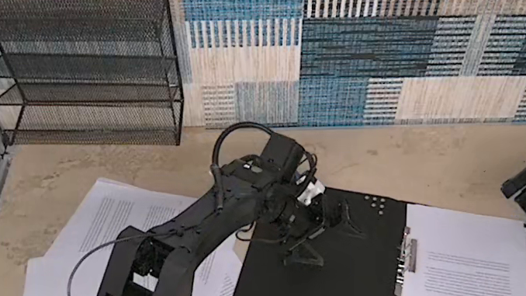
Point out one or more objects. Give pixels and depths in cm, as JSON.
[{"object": "black wire mesh file rack", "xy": [60, 54], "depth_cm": 112.1}]
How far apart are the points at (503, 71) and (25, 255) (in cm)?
97.8
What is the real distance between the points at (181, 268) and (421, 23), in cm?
72.5
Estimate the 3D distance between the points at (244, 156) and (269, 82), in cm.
36.0
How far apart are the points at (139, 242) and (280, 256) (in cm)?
38.4
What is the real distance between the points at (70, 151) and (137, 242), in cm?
65.3
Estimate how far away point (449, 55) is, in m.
1.152
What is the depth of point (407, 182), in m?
1.150
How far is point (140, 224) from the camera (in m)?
1.091
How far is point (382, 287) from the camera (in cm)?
100.5
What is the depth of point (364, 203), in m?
1.116
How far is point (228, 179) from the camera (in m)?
0.784
